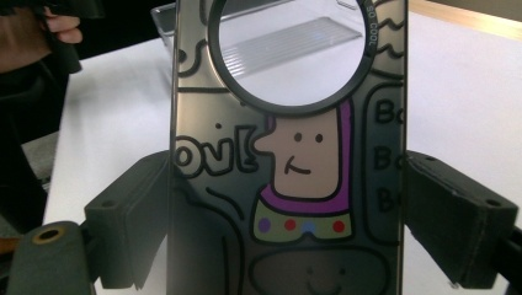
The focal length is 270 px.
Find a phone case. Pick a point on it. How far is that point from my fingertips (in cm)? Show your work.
Where the fingertips would meet: at (281, 162), depth ≈ 11.2 cm
Phone case: at (267, 107), depth ≈ 7.7 cm
Ahead = object depth − fingertip depth = 7.7 − 11.2 = -3.5 cm
Right of the fingertips ≈ -0.7 cm
Down from the fingertips ≈ -1.8 cm
Total distance = √(ahead² + right² + down²) = √((-3.5)² + (-0.7)² + (-1.8)²) = 4.0 cm
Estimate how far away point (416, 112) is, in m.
0.240
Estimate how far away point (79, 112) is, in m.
0.322
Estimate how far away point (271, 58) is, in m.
0.351
